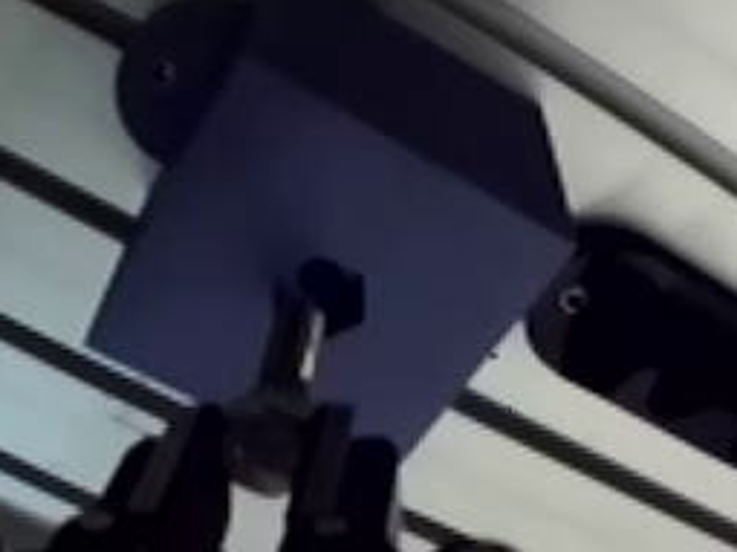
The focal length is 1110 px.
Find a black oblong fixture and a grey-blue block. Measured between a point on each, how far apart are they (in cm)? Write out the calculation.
Black oblong fixture: at (643, 330), depth ~ 28.6 cm
Grey-blue block: at (365, 160), depth ~ 20.5 cm
Offset in the image plane ~ 7.2 cm
Depth offset = 28.6 - 20.5 = 8.1 cm
Distance = sqrt(offset in the image plane**2 + depth offset**2) = sqrt(7.2**2 + 8.1**2) = 10.8 cm
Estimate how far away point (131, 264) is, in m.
0.21
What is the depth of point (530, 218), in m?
0.21
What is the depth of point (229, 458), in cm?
16.9
